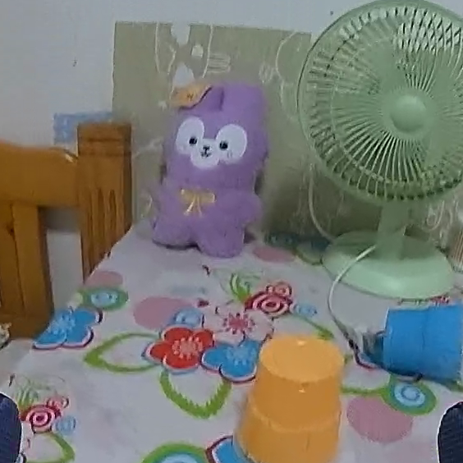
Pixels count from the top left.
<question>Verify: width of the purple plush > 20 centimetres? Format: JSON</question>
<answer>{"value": false}</answer>
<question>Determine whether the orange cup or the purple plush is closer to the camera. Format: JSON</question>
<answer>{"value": "orange cup"}</answer>
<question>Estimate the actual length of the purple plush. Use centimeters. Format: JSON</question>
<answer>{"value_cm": 22.3}</answer>
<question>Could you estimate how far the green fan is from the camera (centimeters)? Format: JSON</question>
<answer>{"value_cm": 43.9}</answer>
